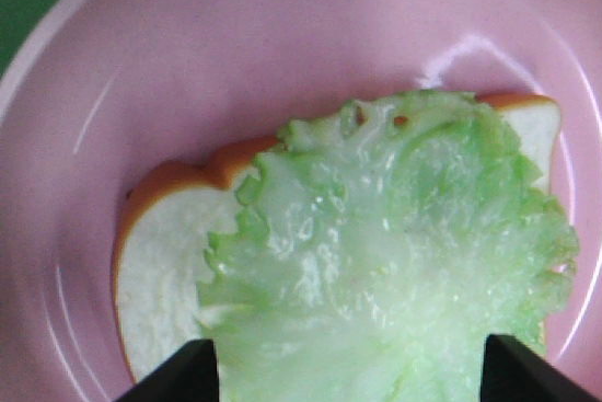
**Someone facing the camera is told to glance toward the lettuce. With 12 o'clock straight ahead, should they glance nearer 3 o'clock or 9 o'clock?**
9 o'clock

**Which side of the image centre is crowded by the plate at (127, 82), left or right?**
left

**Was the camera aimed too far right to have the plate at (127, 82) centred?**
yes

